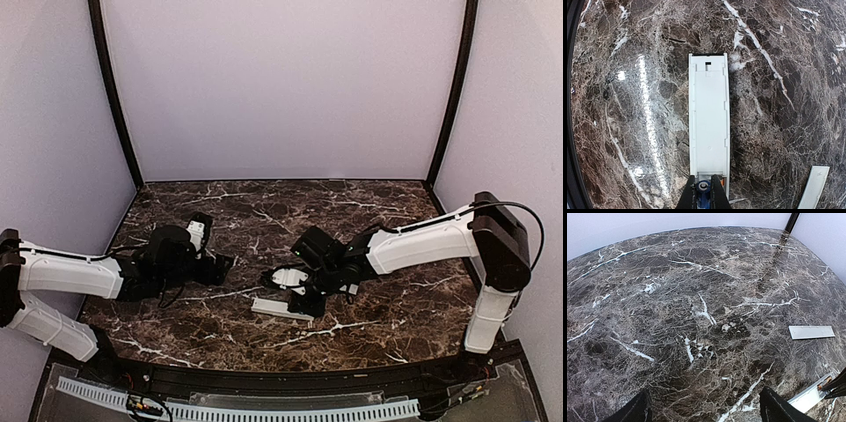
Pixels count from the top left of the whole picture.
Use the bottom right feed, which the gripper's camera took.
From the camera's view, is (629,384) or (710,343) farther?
(710,343)

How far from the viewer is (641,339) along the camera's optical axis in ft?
0.70

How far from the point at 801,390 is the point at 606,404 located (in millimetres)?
299

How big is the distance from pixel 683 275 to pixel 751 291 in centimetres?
14.5

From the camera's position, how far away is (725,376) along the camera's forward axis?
19.8 centimetres

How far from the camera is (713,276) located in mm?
307

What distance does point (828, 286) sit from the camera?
374 millimetres

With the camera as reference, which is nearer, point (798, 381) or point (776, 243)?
point (798, 381)

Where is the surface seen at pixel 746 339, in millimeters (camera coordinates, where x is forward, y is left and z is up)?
(234, -70, -35)

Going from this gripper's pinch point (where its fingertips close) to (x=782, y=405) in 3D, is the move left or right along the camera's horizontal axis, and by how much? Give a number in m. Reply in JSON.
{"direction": "right", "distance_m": 0.041}

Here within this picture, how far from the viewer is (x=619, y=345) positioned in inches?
8.00

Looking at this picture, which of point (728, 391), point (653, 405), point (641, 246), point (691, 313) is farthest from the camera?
point (641, 246)

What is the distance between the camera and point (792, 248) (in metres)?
0.48

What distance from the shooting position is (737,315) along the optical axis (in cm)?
25.9

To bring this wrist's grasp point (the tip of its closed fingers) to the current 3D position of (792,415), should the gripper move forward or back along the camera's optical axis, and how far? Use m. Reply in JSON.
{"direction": "back", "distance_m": 0.039}

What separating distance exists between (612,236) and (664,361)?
0.42 meters

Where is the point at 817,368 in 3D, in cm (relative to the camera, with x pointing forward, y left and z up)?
(21.3, -21.6, -9.5)

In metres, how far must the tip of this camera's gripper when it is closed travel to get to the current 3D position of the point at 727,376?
0.11

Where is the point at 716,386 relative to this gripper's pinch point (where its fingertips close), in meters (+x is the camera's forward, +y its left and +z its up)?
(0.097, -0.017, -0.039)

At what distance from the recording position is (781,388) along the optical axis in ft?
0.63

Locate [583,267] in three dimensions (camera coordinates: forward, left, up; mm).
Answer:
(292, 316, 134)

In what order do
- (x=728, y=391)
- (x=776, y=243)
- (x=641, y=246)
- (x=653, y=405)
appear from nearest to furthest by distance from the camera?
1. (x=653, y=405)
2. (x=728, y=391)
3. (x=641, y=246)
4. (x=776, y=243)

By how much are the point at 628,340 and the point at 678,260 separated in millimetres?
214

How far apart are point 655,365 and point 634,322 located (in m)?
0.08

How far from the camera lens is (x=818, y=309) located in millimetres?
302

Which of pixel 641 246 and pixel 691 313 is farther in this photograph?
pixel 641 246

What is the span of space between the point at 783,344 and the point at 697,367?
0.514 feet
